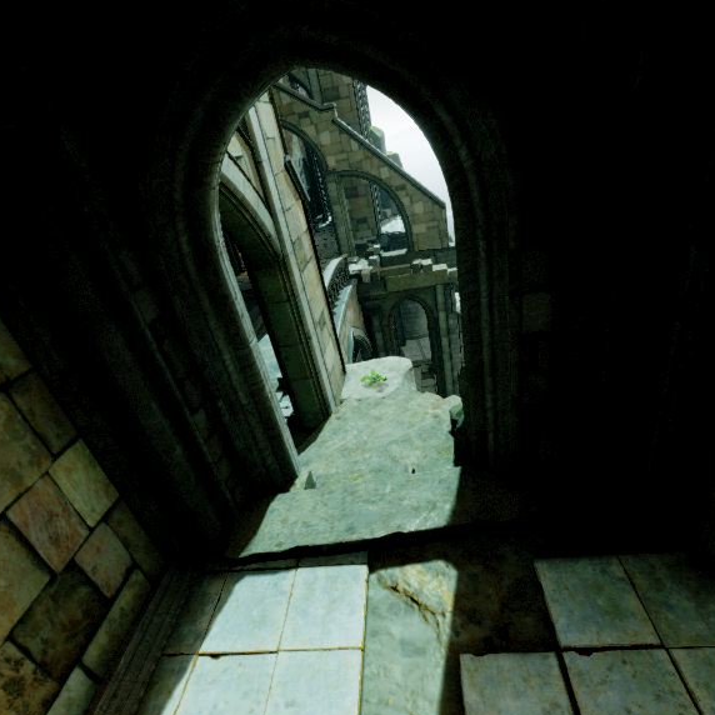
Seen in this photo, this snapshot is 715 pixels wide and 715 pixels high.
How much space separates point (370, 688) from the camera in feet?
11.2

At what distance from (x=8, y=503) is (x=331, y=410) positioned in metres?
6.80

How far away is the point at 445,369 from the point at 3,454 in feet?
66.2

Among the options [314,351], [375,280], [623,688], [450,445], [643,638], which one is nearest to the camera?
[623,688]

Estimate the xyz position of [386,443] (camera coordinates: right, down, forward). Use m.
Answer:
(0.51, 1.43, 6.77)

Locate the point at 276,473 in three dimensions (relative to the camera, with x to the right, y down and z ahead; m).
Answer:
(-1.04, 1.50, 5.28)

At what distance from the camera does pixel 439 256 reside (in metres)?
22.7

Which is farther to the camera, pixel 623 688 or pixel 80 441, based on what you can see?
pixel 80 441

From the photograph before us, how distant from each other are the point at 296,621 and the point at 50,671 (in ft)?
6.33

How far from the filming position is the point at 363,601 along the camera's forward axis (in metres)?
3.96

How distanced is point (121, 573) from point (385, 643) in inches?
102

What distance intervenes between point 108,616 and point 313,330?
19.6 feet

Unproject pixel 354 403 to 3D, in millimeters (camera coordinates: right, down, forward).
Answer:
(-51, 1087, 9706)

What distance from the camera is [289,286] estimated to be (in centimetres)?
794

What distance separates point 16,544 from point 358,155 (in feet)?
69.6

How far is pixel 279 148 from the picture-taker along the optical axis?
8275 mm

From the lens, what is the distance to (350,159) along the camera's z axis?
67.6 feet

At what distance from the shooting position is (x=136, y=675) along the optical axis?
373 cm

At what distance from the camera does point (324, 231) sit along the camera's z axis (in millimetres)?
30956

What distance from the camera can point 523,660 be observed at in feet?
10.6

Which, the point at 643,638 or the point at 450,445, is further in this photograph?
the point at 450,445

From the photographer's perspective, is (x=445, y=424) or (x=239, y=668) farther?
(x=445, y=424)

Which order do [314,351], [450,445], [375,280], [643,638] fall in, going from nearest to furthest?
[643,638], [450,445], [314,351], [375,280]
